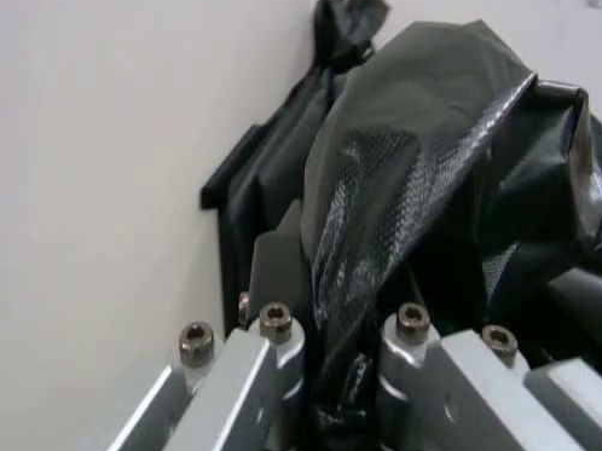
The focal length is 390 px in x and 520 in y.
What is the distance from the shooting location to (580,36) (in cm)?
66.1

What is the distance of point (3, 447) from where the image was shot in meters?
0.320

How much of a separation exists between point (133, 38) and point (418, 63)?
315mm

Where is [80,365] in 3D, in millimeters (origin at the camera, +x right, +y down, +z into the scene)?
(-199, 95, 344)

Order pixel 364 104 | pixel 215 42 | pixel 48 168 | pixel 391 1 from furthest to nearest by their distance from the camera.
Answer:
1. pixel 391 1
2. pixel 215 42
3. pixel 48 168
4. pixel 364 104

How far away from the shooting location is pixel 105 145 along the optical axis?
0.345 m

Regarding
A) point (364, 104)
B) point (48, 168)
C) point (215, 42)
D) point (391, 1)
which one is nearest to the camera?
point (364, 104)

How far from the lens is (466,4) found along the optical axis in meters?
0.540

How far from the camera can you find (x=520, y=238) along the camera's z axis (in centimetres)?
14.2

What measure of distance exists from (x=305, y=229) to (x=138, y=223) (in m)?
0.296

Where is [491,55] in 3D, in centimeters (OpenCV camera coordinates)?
(5.5, -3.7, 11.6)

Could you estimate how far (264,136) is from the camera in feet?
1.330

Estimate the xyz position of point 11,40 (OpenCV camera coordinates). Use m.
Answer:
(-0.237, -0.114, 0.309)

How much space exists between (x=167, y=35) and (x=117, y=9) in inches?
1.77

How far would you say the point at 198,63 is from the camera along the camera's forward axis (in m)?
0.380

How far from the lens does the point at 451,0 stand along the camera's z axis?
0.527m

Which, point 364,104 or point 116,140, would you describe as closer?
point 364,104

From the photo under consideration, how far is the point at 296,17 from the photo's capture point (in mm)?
427

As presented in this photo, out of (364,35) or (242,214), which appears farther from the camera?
(364,35)

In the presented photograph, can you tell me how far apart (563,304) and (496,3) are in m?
0.512

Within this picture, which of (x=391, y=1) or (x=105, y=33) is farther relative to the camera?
(x=391, y=1)

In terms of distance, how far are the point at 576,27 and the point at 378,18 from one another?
44.3 cm

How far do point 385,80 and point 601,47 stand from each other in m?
0.780
